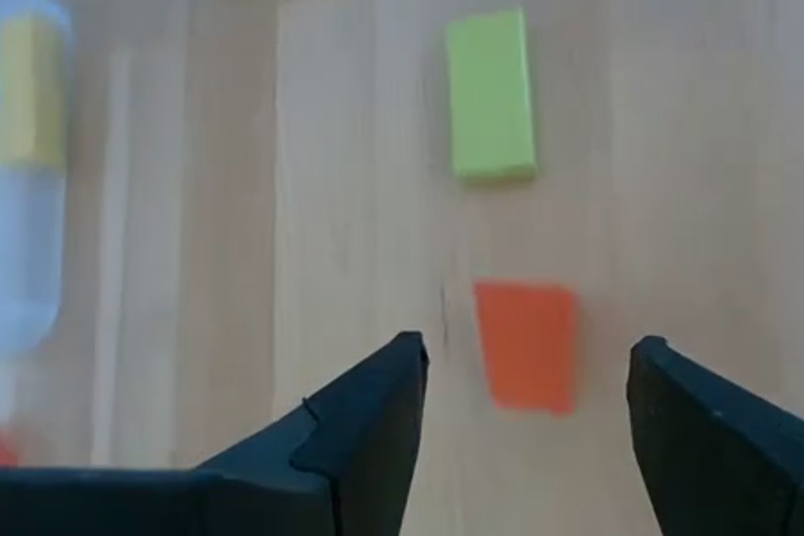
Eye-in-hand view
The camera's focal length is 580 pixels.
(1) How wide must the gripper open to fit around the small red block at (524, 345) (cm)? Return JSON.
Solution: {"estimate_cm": 3.3}
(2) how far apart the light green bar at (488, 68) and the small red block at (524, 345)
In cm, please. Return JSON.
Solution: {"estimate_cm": 10.2}
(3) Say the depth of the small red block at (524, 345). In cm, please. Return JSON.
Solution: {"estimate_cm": 19.7}
